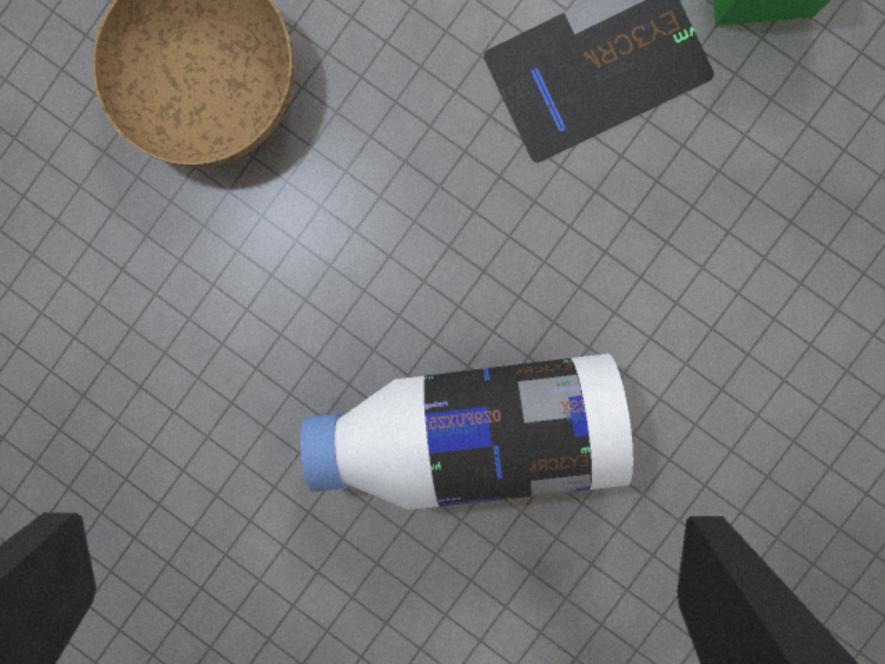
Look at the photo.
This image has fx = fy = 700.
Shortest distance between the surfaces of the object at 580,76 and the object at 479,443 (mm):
88
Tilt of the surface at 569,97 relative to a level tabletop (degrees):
0
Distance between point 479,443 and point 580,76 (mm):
165
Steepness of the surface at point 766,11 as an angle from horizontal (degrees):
90
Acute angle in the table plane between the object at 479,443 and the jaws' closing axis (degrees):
7
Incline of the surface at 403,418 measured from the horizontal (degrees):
29
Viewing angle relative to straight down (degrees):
3
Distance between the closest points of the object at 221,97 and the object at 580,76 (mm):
81
